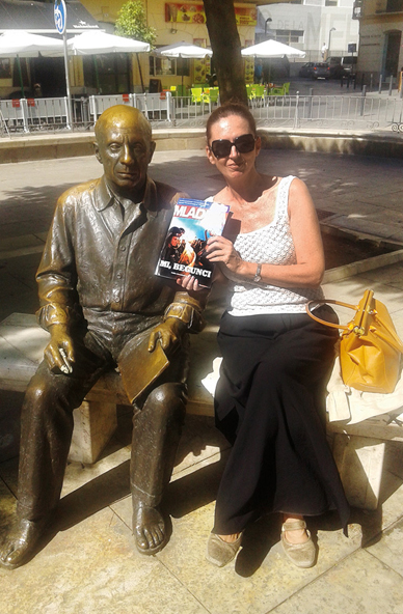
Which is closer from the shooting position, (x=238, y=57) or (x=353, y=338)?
(x=353, y=338)

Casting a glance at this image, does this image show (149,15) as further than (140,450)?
Yes

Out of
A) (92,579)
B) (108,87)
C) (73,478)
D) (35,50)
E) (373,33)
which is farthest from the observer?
(373,33)

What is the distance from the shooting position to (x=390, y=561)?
8.56 ft

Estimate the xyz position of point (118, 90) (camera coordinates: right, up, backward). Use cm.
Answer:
(-368, 965, -2614)

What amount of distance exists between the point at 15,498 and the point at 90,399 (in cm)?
63

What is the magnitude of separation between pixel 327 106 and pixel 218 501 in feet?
53.5

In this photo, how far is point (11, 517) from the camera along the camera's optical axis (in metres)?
2.91

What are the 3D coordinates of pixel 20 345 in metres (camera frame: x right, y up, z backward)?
(-1.03, -0.22, -3.35)

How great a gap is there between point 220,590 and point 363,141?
13660 mm

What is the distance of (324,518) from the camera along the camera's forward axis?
2.90 meters

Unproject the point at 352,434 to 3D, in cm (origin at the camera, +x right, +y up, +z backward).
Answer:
(70, -59, -271)

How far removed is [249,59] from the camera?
2962 cm

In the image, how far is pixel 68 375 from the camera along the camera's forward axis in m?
2.70

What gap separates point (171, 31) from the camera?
93.3 feet

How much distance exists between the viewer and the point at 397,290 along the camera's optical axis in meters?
5.76

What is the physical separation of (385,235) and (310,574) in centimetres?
577

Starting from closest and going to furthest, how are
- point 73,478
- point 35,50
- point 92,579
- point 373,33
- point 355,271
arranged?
point 92,579, point 73,478, point 355,271, point 35,50, point 373,33

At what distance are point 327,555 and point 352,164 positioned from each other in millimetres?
11855

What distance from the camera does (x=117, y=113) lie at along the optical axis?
2700 millimetres

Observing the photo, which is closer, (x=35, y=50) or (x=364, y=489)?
(x=364, y=489)

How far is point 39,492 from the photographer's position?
262 centimetres

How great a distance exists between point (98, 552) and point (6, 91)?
2390 cm
